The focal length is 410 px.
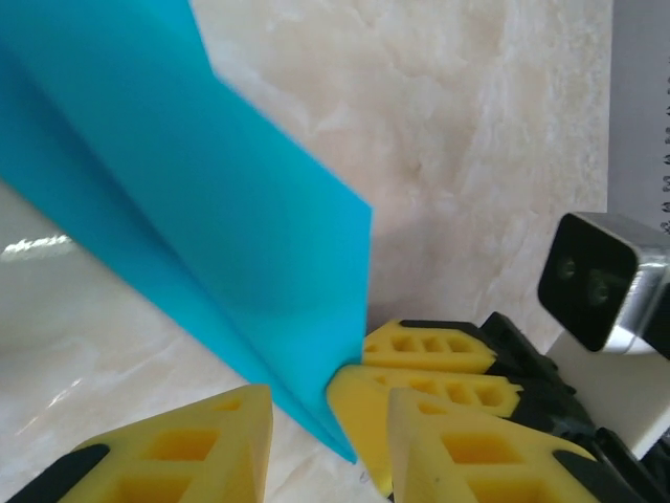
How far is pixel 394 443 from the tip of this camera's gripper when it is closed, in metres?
0.016

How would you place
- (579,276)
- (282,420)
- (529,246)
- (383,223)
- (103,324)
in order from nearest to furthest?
(103,324) < (579,276) < (282,420) < (383,223) < (529,246)

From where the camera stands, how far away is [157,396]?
127mm

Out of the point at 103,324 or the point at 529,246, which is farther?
the point at 529,246

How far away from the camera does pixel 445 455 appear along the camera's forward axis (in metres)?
0.062

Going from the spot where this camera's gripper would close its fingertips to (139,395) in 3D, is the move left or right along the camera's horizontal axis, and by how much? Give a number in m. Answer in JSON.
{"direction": "left", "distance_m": 0.058}

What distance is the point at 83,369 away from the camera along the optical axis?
0.112 meters

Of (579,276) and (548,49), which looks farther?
(548,49)

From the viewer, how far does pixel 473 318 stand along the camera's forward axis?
0.265 meters

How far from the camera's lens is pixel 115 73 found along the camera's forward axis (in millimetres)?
101

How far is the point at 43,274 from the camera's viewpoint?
4.09 inches

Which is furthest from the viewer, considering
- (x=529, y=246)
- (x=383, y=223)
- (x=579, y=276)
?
(x=529, y=246)

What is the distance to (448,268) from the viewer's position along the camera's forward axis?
0.784ft

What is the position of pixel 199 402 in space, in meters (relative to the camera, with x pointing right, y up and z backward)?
(-0.025, -0.029, -0.079)

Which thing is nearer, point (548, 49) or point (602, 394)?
point (602, 394)

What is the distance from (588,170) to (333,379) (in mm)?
403

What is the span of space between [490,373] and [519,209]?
0.194m

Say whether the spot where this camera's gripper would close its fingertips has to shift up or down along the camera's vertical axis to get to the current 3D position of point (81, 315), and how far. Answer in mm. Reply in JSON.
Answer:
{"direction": "up", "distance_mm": 18}

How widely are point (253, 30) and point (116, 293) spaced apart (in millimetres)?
97

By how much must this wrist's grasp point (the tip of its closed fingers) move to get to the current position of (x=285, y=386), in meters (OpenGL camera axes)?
(-0.017, -0.015, -0.062)

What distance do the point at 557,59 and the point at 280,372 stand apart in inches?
13.62

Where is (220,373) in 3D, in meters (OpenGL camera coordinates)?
(-0.037, -0.041, -0.141)

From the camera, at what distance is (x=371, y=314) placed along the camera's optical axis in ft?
0.634

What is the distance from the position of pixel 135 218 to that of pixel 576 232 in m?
0.140

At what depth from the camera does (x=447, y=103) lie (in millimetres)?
226

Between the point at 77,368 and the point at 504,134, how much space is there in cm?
27.4

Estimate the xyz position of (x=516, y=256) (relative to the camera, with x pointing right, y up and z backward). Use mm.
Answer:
(140, -1, -304)
